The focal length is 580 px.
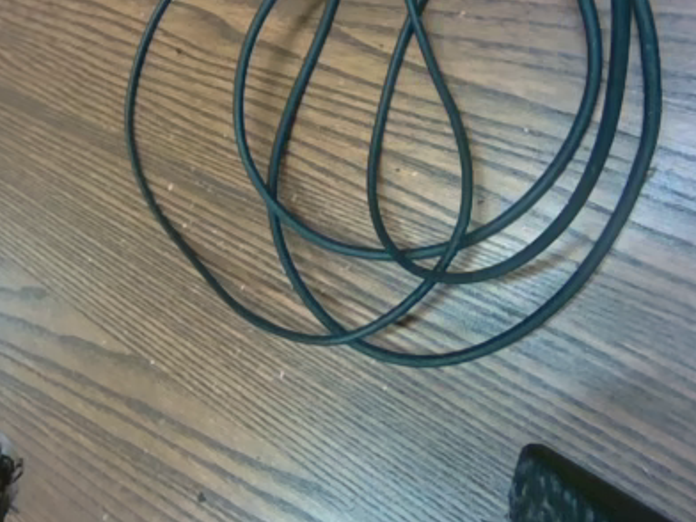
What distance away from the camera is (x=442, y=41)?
8.09 inches

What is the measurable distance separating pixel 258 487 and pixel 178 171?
140 mm

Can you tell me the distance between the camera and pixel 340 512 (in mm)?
215

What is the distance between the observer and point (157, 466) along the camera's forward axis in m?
0.252

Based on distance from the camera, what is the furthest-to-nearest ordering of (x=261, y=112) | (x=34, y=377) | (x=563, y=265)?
(x=34, y=377) → (x=261, y=112) → (x=563, y=265)

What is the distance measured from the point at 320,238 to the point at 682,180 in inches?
4.45

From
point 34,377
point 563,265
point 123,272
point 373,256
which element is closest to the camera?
point 563,265

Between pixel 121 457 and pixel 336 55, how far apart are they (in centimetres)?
20.4

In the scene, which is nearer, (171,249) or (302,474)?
(302,474)

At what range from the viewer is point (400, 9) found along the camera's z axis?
21.2 cm

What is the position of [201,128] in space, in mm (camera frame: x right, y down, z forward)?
(-65, -58, 248)

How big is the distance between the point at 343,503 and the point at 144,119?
189 millimetres

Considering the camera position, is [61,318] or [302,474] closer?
[302,474]

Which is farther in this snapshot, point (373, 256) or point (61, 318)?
point (61, 318)

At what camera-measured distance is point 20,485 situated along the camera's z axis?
29.2cm

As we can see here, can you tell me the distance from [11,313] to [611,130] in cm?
29.8

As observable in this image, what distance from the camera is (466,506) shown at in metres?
0.197

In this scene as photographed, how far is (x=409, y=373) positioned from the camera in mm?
206

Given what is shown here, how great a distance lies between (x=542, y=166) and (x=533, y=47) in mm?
39

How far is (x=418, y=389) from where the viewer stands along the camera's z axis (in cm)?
20.5

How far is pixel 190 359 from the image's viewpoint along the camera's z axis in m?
0.246

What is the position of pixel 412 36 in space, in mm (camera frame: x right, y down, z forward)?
(22, -80, 210)

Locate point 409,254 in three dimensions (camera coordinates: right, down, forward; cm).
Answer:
(2.1, -0.2, 20.6)
